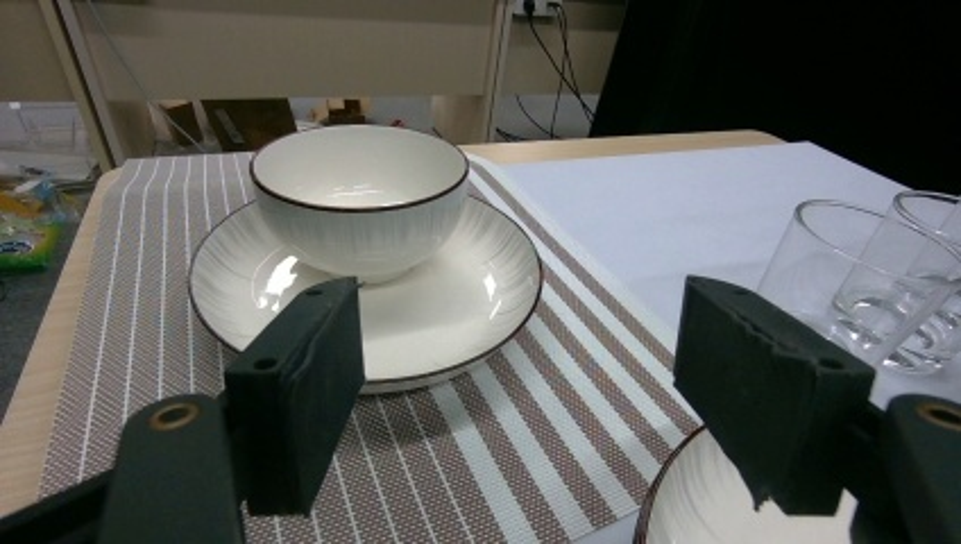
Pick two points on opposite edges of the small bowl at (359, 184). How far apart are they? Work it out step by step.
Real size: about 9.8 cm
Edge pixels: (256, 192), (459, 212)
Size in the image = sqrt((459 - 256)^2 + (212 - 192)^2) = 204 px
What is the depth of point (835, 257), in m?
0.223
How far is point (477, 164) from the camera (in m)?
0.448
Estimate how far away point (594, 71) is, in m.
1.856
